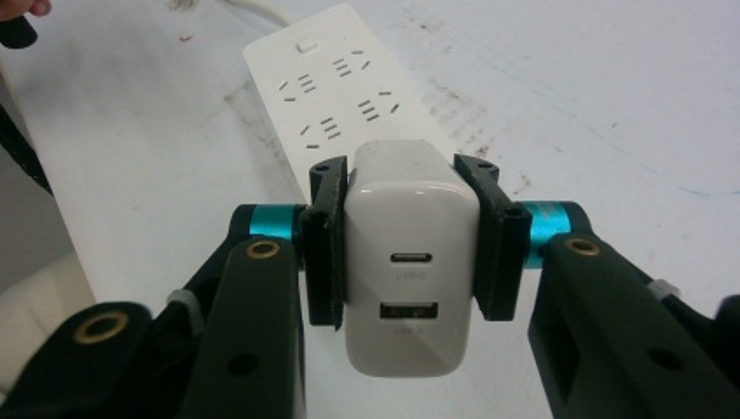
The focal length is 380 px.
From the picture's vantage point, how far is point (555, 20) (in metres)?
0.275

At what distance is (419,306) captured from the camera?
9.5 cm

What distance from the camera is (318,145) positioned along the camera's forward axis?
22.2cm

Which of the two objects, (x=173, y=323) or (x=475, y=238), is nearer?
(x=173, y=323)

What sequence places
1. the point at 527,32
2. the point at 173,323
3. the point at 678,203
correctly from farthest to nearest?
the point at 527,32 > the point at 678,203 > the point at 173,323

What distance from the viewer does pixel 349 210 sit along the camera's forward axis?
8.9 centimetres

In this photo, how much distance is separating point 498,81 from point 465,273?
208mm

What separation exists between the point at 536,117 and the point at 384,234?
0.195m

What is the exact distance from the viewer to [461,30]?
0.286m

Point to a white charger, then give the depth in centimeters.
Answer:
(411,262), 9.2 centimeters

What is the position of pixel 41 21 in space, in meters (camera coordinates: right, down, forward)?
(-0.332, -0.191, 0.382)

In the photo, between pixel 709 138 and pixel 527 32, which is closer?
pixel 709 138

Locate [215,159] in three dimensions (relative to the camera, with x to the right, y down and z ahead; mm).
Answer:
(-108, -36, 268)

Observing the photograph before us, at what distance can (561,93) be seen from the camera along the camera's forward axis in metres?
0.247

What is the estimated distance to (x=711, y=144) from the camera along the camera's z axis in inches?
8.49

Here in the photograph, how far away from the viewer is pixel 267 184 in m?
0.251

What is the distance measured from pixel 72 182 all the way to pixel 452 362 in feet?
1.009

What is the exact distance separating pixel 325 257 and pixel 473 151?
0.588ft
